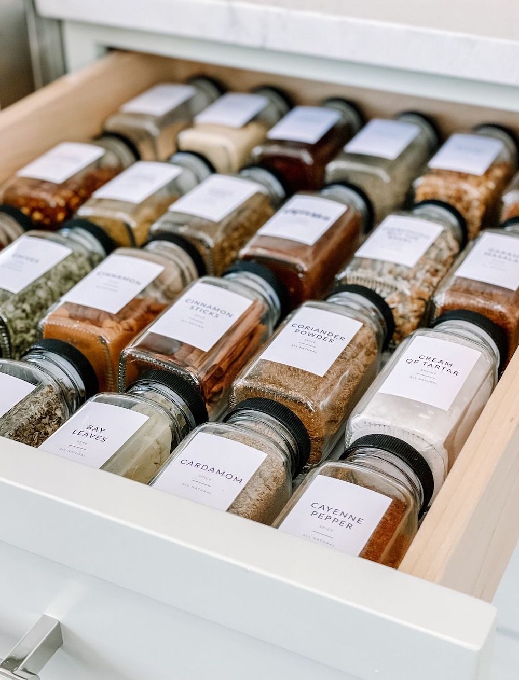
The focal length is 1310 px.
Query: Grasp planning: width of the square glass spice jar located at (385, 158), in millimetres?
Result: 55 mm.
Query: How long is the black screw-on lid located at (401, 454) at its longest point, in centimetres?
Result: 4 cm.
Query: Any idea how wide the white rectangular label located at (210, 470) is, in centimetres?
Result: 4 cm.
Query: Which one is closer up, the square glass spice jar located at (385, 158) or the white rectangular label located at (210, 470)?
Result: The white rectangular label.
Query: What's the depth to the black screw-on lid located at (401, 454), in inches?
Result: 27 in.
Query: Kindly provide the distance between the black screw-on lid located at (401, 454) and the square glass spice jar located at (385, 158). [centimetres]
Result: 33 cm.
